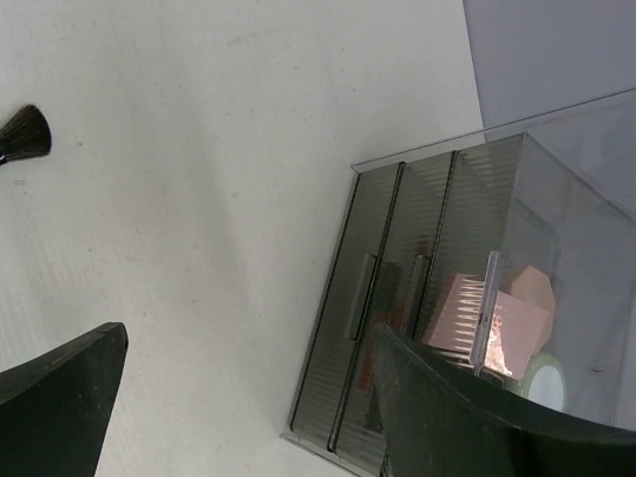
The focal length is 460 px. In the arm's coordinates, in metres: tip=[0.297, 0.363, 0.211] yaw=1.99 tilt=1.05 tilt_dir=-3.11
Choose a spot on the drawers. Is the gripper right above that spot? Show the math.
Drawers: at (374, 299)
Where the gripper would land: (100, 317)
Error right in the image ~ 0.188 m
Error up in the image ~ 0.014 m
Image right, in the arm's axes = (cos(yaw), sin(yaw)) = (cos(1.99), sin(1.99)) = (-0.407, 0.913)
Image up, in the arm's axes = (-sin(yaw), cos(yaw)) = (-0.913, -0.407)
Move = error right * image right + error up * image up = 0.188 * (-0.407, 0.913) + 0.014 * (-0.913, -0.407) = (-0.089, 0.166) m
Target = tip + move = (0.297, 0.363) + (-0.089, 0.166) = (0.208, 0.529) m
Distance to move = sqrt((-0.089)**2 + 0.166**2) = 0.188 m
Lined up (within 0.02 m)? 0.188 >= 0.02, so no
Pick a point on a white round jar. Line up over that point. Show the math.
White round jar: at (544, 380)
Where the gripper would land: (100, 317)
Error right in the image ~ 0.292 m
Error up in the image ~ -0.048 m
Image right, in the arm's axes = (cos(yaw), sin(yaw)) = (cos(1.99), sin(1.99)) = (-0.407, 0.913)
Image up, in the arm's axes = (-sin(yaw), cos(yaw)) = (-0.913, -0.407)
Move = error right * image right + error up * image up = 0.292 * (-0.407, 0.913) + (-0.048) * (-0.913, -0.407) = (-0.075, 0.286) m
Target = tip + move = (0.297, 0.363) + (-0.075, 0.286) = (0.222, 0.649) m
Distance to move = sqrt((-0.075)**2 + 0.286**2) = 0.296 m
Lined up before the move (within 0.02 m)? 0.296 >= 0.02, so no
